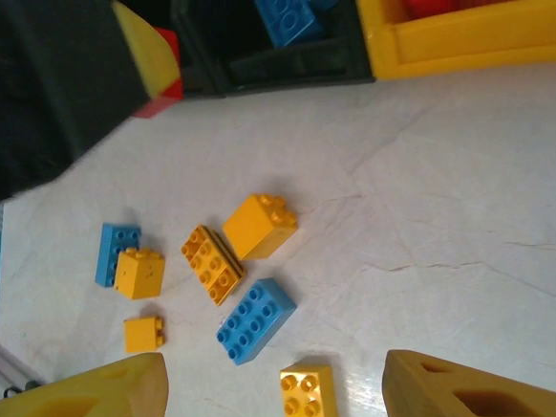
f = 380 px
Query: With x set to the small blue brick at [117, 238]'s center column, would img[:, x:] contain the yellow cube at [263, 224]'s center?
Result: yes
Query: Sweeping a sheet leftward across the whole view, which ends up covered last: the yellow brick at [307, 384] or the small blue brick at [117, 238]?
Result: the small blue brick
Query: When rendering a z-buffer whose values increase with distance from the camera, which has the smaller value, the yellow brick at [307, 384] or the small blue brick at [117, 238]?
Result: the yellow brick
Query: Which of the yellow brick at [307, 384] or the yellow cube at [263, 224] has the larger y coordinate if y increases downward in the image?
Result: the yellow brick
Query: If the picture were mirrored top-to-bottom, would the yellow brick at [307, 384] then sit nearer the bottom edge than the small blue brick at [117, 238]?
Result: no
